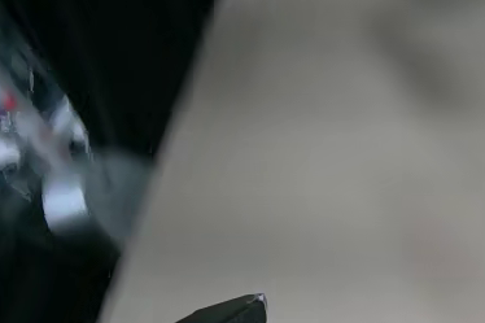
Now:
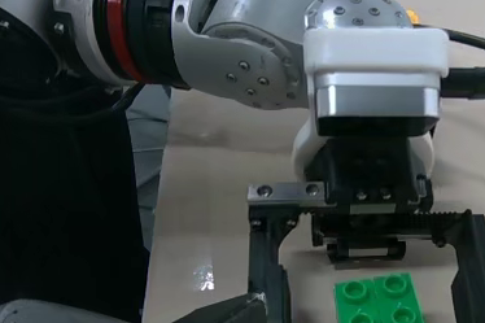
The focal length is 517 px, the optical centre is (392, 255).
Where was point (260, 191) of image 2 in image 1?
moved
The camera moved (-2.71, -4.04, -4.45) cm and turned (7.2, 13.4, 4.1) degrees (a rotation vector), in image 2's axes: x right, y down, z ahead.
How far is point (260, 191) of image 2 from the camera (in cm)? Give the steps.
Match in image 1: it moved, so can't triangulate
Estimated depth ≈ 21.2 cm
